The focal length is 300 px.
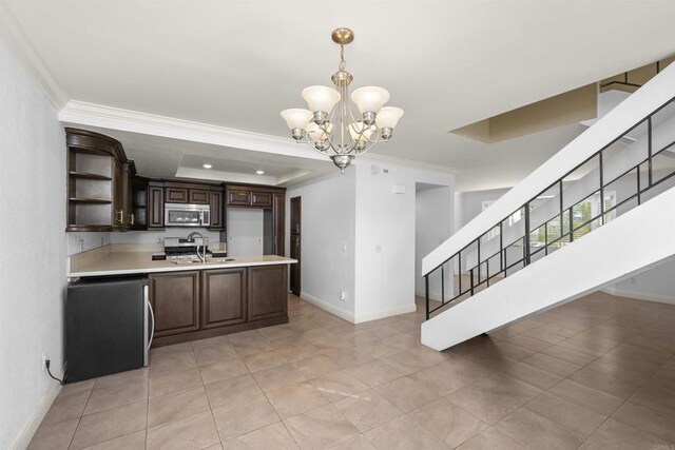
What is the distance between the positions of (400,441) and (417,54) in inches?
96.6

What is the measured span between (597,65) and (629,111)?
0.45 metres

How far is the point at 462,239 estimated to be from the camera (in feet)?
10.2

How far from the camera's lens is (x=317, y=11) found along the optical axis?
5.02 ft

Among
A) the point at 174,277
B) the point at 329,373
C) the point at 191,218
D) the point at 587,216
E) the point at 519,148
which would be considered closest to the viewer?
the point at 329,373

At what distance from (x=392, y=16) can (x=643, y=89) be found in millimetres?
1953

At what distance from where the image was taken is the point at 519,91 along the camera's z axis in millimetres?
2465

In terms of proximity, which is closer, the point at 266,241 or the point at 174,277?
the point at 174,277

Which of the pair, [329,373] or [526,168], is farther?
[526,168]

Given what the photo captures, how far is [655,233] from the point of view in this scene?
1.80 m

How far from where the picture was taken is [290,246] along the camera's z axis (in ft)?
20.5

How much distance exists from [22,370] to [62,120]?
78.5 inches

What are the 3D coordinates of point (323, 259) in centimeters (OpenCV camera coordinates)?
(-24, 57, 503)

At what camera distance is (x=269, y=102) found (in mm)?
2629

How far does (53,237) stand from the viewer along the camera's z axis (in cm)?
246

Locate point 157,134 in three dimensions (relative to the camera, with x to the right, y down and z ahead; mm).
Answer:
(-1766, -891, 2992)

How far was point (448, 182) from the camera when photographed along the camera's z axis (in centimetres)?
552

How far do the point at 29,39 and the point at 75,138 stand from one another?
1.25 meters

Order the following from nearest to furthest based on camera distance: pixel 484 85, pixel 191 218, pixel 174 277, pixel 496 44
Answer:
pixel 496 44, pixel 484 85, pixel 174 277, pixel 191 218

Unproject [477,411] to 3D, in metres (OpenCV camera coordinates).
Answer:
(1.02, 1.37, 2.23)

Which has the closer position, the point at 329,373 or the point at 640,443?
the point at 640,443

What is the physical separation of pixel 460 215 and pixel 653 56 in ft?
22.8

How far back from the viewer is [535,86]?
2391 millimetres
